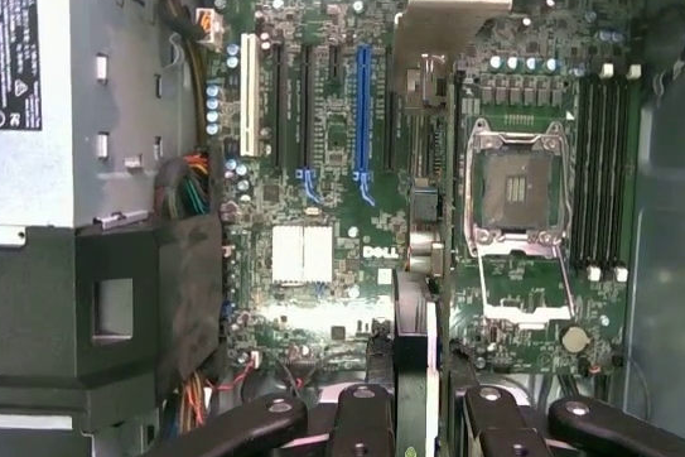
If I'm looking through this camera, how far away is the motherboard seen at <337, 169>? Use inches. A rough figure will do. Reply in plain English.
It's about 15 inches away.
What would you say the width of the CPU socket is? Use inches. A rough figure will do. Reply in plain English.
Close to 3 inches.
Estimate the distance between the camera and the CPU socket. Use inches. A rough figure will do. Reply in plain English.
Somewhere near 15 inches.
